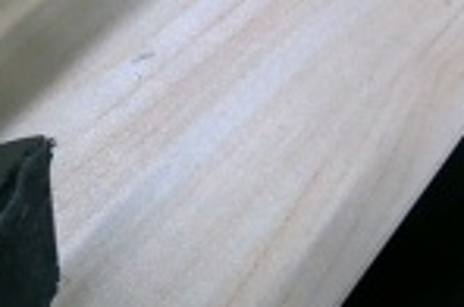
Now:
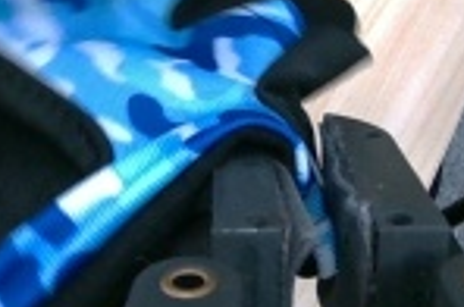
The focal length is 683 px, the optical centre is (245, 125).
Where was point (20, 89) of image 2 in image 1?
out of view
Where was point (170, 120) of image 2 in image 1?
out of view
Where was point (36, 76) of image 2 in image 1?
out of view
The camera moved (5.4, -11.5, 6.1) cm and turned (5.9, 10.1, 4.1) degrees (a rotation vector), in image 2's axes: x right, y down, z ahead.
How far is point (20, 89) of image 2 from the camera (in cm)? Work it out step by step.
In image 1: out of view, so can't triangulate
Depth: about 9.3 cm
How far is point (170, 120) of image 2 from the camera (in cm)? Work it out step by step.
In image 1: out of view, so can't triangulate
Depth: about 9.2 cm
